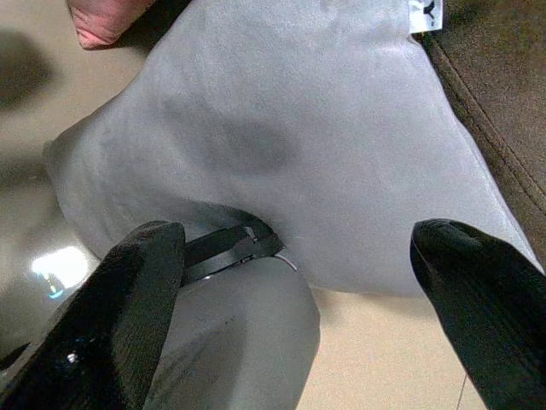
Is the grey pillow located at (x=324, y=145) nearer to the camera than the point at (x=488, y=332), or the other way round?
point at (x=488, y=332)
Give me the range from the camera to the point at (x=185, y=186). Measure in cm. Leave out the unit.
22.6
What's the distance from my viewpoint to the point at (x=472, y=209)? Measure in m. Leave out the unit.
0.158
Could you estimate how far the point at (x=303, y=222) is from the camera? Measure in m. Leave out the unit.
0.191
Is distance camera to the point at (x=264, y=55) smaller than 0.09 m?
No.
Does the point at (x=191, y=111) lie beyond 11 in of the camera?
No.
